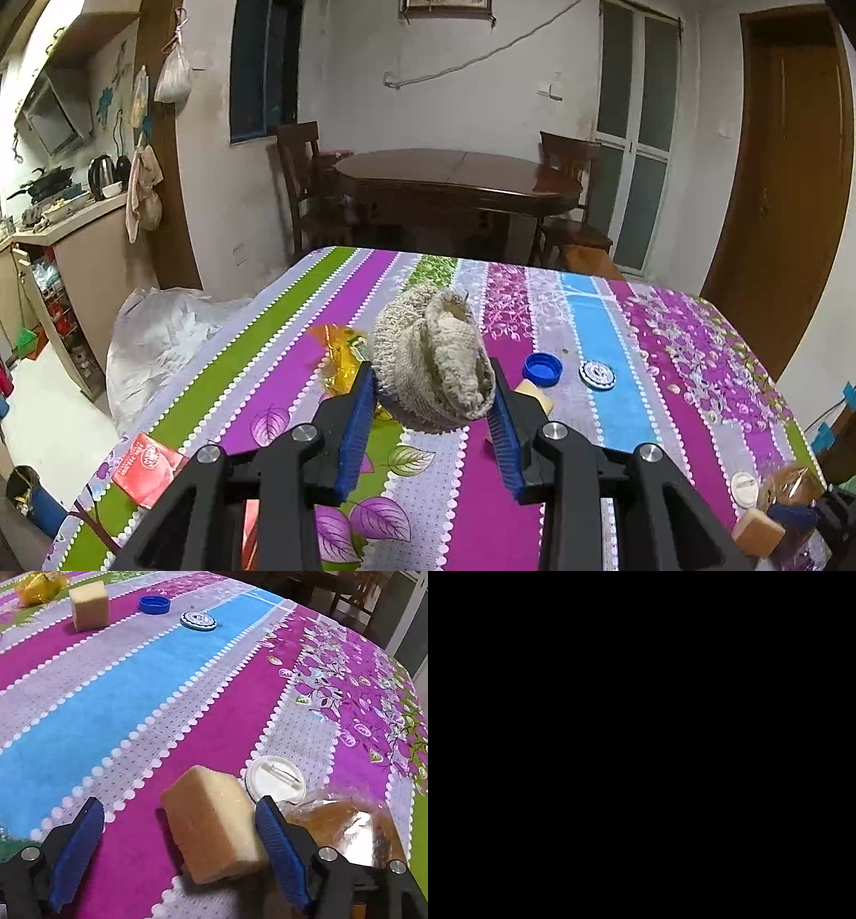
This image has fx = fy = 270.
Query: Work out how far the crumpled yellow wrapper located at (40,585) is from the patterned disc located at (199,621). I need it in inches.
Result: 9.0 inches.
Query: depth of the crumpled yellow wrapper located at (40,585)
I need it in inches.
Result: 10.0 inches.
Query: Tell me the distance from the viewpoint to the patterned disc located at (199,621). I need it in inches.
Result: 10.9 inches.
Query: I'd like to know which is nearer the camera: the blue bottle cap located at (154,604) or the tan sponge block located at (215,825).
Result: The tan sponge block.
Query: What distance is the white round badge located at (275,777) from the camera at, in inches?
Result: 6.4 inches.
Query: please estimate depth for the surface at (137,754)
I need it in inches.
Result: 6.0 inches.
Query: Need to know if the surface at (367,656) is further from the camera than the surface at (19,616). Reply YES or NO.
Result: YES.
